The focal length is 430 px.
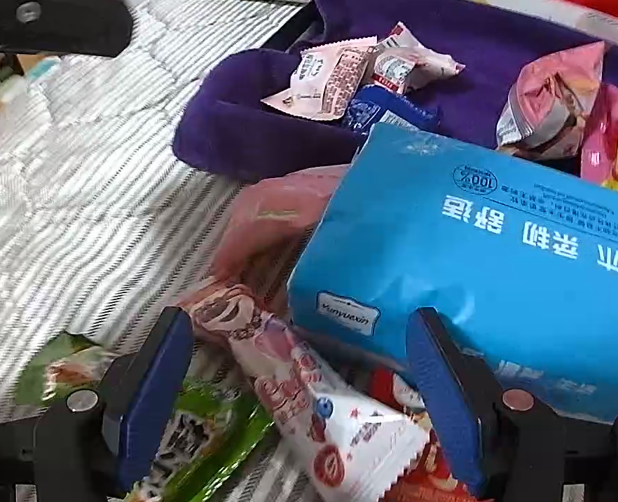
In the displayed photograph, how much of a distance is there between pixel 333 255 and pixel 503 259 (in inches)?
2.10

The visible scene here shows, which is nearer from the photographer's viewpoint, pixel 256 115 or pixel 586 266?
pixel 586 266

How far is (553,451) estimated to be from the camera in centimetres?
6.2

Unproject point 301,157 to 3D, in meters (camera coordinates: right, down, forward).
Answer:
(-0.004, -0.045, 0.206)

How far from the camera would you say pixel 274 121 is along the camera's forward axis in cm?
20.3

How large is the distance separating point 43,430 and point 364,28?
0.344 metres

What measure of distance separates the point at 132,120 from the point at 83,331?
0.527ft

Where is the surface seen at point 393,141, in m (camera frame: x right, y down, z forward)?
(0.033, -0.041, 0.159)

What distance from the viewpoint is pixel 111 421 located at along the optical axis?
7.1cm

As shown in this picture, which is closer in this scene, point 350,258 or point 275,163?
point 350,258

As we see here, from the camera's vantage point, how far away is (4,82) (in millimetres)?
741

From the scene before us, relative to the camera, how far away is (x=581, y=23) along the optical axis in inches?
10.33

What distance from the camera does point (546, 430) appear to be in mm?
67

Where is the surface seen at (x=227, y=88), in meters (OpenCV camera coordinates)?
(-0.045, -0.089, 0.223)

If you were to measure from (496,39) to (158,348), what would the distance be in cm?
32.9

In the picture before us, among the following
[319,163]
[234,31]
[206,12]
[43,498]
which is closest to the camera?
[43,498]

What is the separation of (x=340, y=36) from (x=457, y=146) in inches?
7.73

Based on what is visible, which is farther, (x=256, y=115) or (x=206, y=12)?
(x=206, y=12)

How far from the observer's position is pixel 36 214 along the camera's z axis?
8.90 inches

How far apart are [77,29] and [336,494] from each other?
0.482 feet

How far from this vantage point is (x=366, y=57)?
0.244 meters

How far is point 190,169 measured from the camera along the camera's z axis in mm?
240

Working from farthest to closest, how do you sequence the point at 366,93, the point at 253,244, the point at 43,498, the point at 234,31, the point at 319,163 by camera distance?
the point at 234,31 → the point at 366,93 → the point at 319,163 → the point at 253,244 → the point at 43,498
